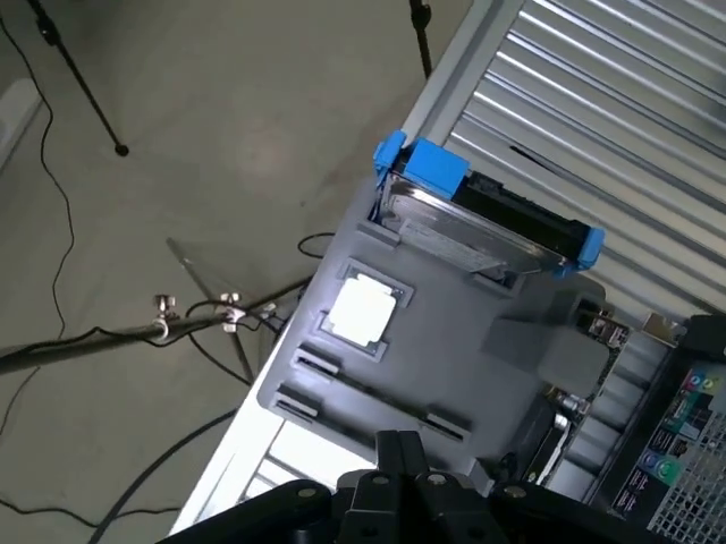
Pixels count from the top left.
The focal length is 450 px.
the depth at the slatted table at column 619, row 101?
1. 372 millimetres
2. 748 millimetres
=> 1. 372 millimetres
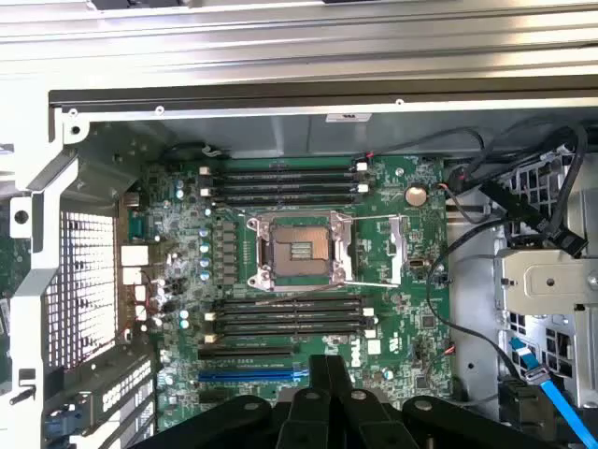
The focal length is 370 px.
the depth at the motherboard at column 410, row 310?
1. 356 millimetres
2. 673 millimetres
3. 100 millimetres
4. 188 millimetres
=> 1. 356 millimetres
